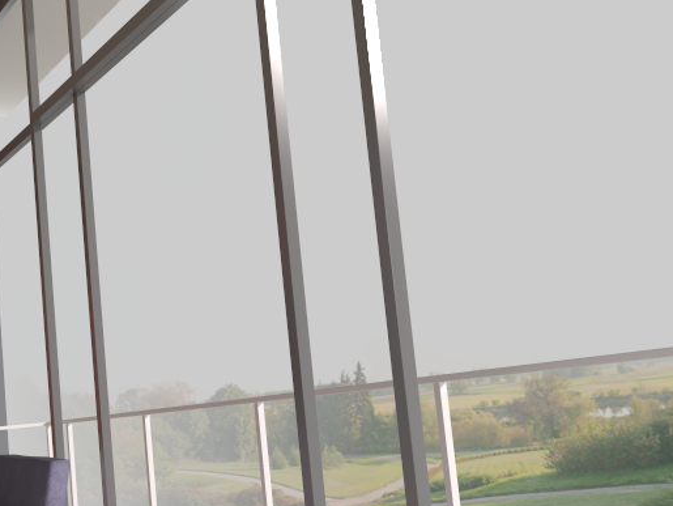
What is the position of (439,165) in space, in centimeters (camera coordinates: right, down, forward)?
(212, -180, 2398)

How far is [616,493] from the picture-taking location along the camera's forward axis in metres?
22.7

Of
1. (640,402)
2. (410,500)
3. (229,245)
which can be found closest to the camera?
(410,500)

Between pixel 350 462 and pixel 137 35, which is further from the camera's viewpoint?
pixel 350 462

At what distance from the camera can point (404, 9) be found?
24.4m

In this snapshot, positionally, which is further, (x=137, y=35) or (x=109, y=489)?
(x=109, y=489)

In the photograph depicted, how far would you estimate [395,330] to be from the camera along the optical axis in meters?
2.72

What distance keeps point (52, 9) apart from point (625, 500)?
1917 centimetres

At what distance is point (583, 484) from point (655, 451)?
4.95ft

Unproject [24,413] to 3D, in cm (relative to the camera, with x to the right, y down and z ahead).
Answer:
(-675, 347, 2479)

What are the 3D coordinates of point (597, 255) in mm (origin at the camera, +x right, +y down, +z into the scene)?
(5184, 51, 23274)

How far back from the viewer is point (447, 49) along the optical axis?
953 inches

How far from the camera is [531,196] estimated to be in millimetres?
23617

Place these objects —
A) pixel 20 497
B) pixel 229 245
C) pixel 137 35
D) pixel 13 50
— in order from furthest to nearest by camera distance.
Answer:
pixel 229 245 → pixel 13 50 → pixel 137 35 → pixel 20 497

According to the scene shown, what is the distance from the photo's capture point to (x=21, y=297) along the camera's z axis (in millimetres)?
25084

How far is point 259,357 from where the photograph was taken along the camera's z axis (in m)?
24.1

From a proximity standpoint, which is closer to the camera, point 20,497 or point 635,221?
point 20,497

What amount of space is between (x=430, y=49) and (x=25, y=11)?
1968cm

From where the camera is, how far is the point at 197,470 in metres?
24.1

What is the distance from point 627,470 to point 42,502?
2055 cm

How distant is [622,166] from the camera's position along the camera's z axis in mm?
23394

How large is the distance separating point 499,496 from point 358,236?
593 centimetres

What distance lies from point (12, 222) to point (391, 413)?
9312 millimetres
